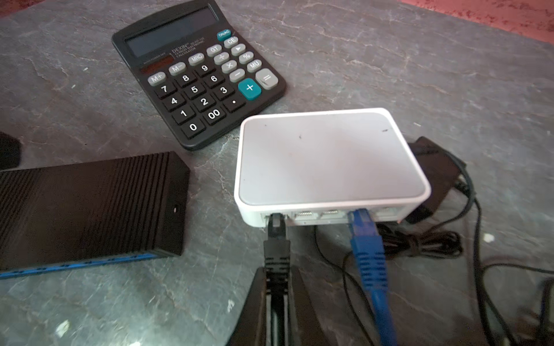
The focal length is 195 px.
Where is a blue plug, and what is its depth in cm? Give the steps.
Position in the image: (365, 236)
Endpoints: (362, 281), (387, 276)
Size in the image = sqrt((387 - 362)**2 + (281 - 276)**2) = 25 px
Real size ~ 1.2 cm
Depth = focal length * real size / size in the image = 195 * 1.2 / 25 = 9.4 cm
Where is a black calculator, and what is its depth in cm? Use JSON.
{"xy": [198, 74], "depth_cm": 19.5}
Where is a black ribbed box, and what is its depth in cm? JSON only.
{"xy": [89, 204], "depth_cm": 12.9}
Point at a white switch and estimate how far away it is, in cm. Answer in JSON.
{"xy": [330, 161], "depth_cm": 11.6}
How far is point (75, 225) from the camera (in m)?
0.123
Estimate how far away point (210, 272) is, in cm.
13.2
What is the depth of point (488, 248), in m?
0.133
